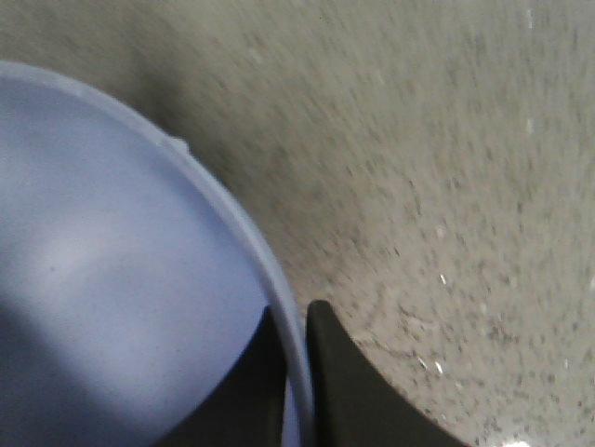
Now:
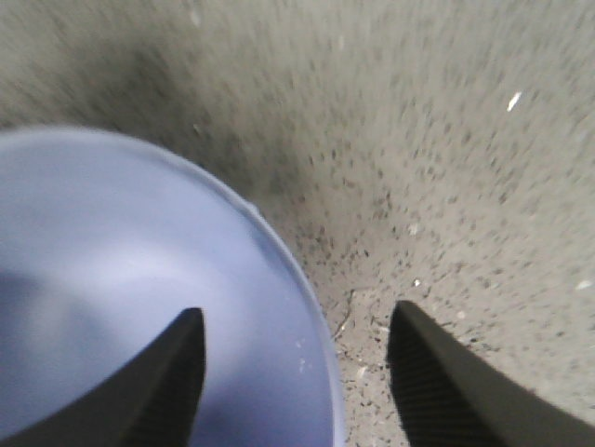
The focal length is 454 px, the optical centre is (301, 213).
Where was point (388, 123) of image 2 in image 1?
[419, 146]
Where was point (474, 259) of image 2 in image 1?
[495, 267]
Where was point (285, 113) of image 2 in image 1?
[329, 135]
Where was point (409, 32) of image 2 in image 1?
[437, 70]
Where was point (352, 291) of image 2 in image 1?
[386, 292]
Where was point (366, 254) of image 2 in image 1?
[399, 260]
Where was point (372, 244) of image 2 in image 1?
[404, 251]
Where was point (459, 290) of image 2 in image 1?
[482, 294]
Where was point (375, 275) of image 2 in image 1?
[406, 278]
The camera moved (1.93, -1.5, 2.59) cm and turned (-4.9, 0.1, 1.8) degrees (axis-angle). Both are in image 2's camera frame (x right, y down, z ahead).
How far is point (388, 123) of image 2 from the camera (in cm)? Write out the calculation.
Same point in image 1: (419, 146)
Lens distortion: small
Without the rotation = (419, 146) rotated by (4.9, -0.1, -1.8) degrees = (417, 102)
Parallax in x = 417 - 388 = 29 px
Pixels from centre = 417 - 301 = 116 px
Depth = (focal length · move right - pixels from centre · move ahead) / parallax = (454 · 1.93 - 116 · 2.59) / 29 = (876.22 - 300.44) / 29 = 575.78 / 29 = 19.9 cm
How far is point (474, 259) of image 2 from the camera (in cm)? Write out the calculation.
Same point in image 1: (495, 267)
Lens distortion: small
Without the rotation = (495, 267) rotated by (4.9, -0.1, -1.8) degrees = (494, 222)
Parallax in y = 222 - 259 = -37 px
Pixels from centre = 222 - 213 = 9 px
Depth = (focal length · move down - pixels from centre · move ahead) / parallax = (454 · (-1.5) - 9 · 2.59) / (-37) = (-681 - 23.31) / (-37) = -704.31 / (-37) = 19.0 cm
